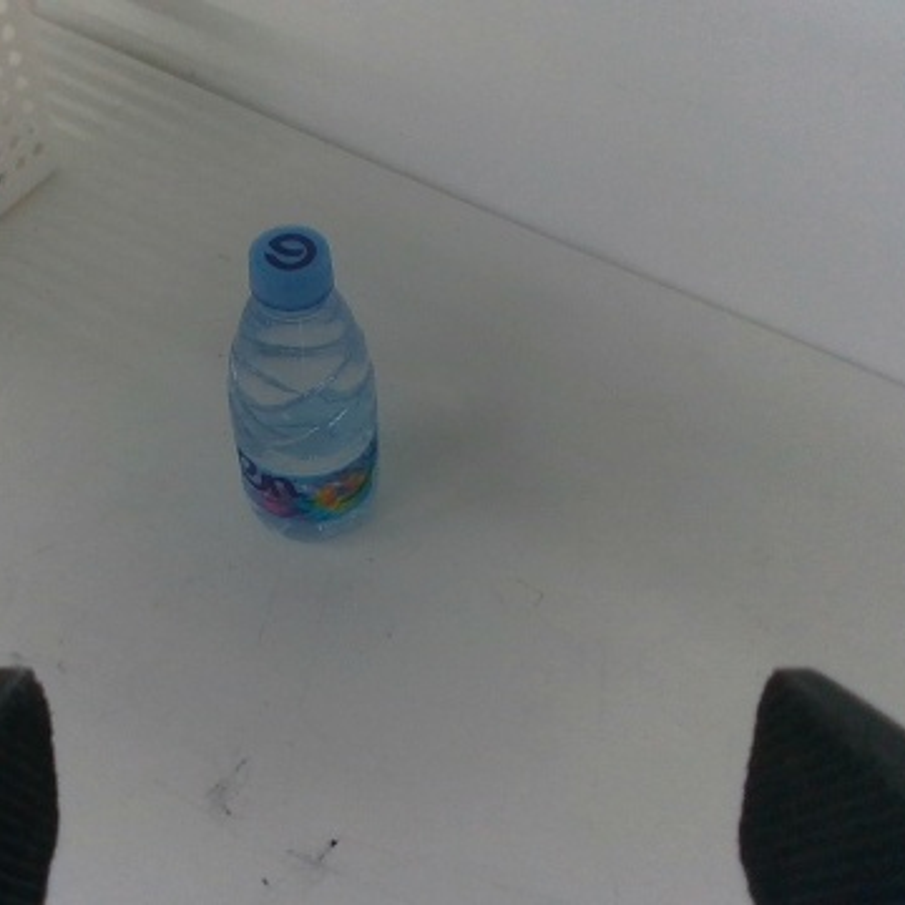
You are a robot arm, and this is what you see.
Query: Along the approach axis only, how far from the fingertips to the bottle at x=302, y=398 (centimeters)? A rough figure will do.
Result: 33 cm.
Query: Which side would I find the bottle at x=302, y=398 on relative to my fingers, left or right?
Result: Left.
